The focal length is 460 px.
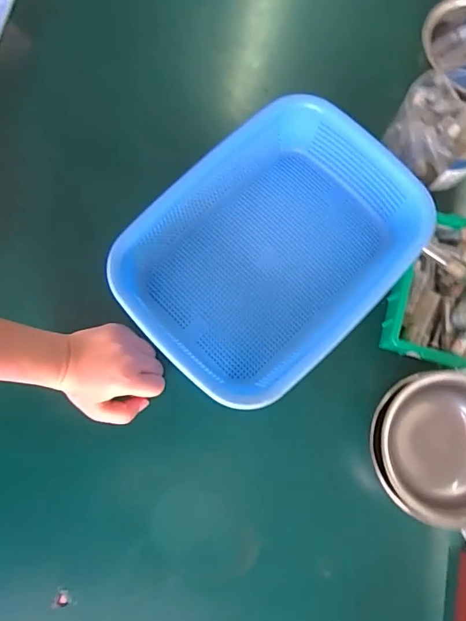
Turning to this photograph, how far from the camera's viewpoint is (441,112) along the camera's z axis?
467mm

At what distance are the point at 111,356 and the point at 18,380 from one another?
8.1 centimetres

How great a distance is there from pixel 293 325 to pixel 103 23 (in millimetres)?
452

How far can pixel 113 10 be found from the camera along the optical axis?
58.7 cm

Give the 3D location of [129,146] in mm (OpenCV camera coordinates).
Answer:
(-136, -214, 603)

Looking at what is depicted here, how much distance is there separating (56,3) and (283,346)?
0.49 metres

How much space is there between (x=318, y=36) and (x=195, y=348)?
0.50 m

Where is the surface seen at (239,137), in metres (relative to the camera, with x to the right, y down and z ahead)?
(0.006, -0.173, 0.463)

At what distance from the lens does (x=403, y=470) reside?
0.43 meters

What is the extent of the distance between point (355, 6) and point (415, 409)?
1.865ft

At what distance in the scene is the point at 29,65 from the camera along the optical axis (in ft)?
1.79

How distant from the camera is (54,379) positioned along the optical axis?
427 mm

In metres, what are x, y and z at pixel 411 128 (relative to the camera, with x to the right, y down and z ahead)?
(0.177, -0.181, 0.458)

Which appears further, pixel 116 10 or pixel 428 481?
pixel 116 10

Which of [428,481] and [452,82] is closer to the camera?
[428,481]

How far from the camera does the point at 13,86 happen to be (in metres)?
0.55

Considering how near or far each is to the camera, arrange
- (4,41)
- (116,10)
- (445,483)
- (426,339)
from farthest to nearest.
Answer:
(116,10) → (4,41) → (426,339) → (445,483)

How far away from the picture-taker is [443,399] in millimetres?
428

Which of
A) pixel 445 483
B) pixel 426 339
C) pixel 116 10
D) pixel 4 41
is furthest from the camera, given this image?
pixel 116 10

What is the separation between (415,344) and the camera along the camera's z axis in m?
0.45

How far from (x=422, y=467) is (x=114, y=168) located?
505mm

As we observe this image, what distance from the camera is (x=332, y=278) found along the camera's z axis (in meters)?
0.50

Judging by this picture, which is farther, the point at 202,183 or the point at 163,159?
the point at 163,159
